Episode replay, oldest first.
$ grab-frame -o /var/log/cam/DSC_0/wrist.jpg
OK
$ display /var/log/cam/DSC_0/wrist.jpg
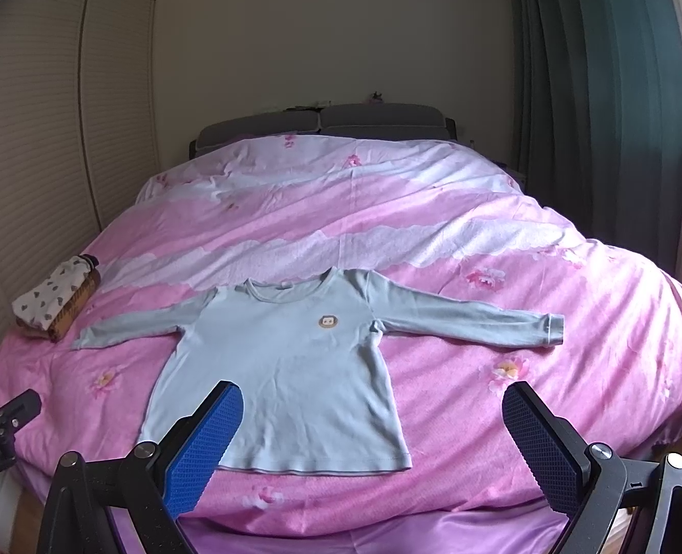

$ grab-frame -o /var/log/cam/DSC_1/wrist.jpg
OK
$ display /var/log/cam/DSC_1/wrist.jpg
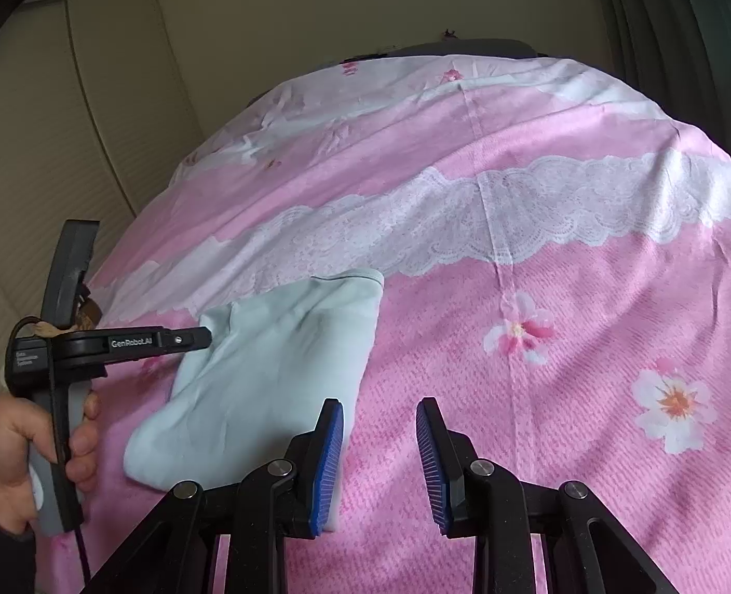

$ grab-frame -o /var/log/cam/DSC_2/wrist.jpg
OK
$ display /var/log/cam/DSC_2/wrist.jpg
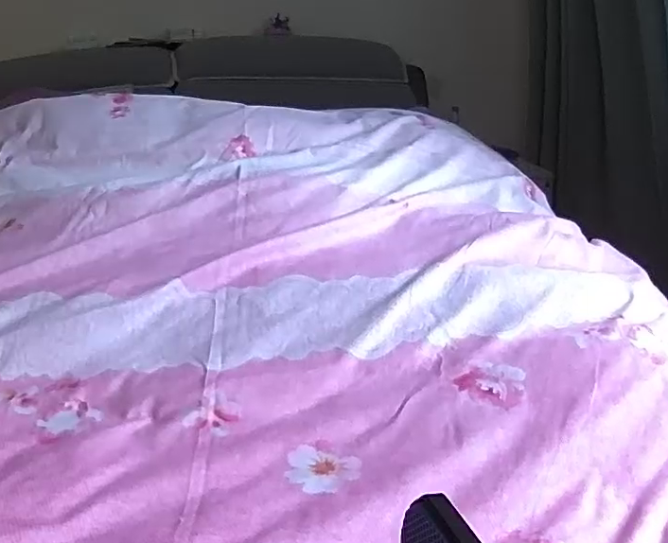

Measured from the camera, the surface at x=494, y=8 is 240.6 cm away.
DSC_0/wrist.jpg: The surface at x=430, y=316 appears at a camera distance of 46.7 cm.
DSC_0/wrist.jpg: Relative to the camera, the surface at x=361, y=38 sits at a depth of 187.1 cm.
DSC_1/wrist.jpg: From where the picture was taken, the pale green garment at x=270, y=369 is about 19.5 cm away.
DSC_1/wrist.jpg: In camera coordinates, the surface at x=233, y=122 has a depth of 77.2 cm.
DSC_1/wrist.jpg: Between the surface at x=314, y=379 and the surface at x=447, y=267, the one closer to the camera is the surface at x=314, y=379.
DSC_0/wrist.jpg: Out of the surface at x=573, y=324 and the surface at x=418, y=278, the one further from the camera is the surface at x=418, y=278.
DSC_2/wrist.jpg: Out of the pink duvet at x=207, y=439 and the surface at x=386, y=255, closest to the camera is the pink duvet at x=207, y=439.
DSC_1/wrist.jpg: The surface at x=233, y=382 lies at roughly 19.5 cm from the camera.
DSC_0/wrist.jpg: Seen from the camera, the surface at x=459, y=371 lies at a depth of 37.4 cm.
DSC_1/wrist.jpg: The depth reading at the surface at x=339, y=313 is 21.2 cm.
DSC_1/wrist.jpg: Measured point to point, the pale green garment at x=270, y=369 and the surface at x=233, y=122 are 86.5 cm apart.
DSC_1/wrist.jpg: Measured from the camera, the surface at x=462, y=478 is 6.8 cm away.
